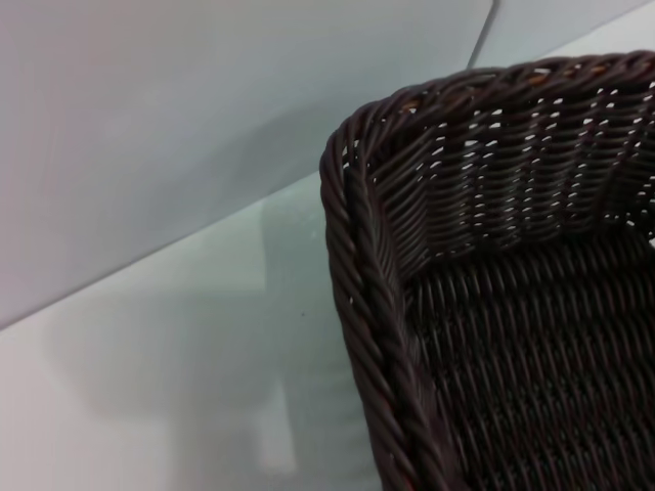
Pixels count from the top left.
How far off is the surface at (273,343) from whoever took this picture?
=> about 31.9 centimetres
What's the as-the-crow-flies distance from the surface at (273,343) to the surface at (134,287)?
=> about 7.9 centimetres
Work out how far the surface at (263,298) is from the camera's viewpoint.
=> about 32.9 centimetres
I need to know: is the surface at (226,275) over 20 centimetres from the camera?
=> yep
